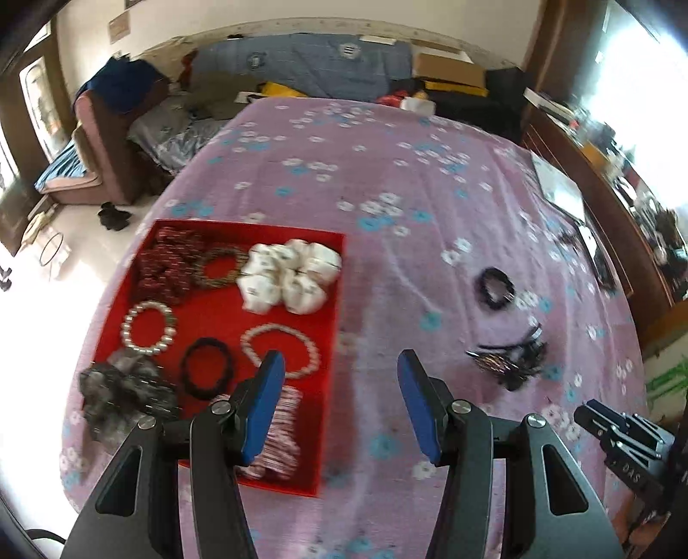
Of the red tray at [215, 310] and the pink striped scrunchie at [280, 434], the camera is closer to the pink striped scrunchie.
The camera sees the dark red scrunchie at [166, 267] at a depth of 229 millimetres.
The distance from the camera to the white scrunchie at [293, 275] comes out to 239 millimetres.
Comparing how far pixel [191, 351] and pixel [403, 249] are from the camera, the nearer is pixel [191, 351].
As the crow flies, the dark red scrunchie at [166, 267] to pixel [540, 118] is 1423 millimetres.
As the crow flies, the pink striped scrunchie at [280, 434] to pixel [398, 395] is 109 millimetres.
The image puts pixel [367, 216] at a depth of 328 millimetres.
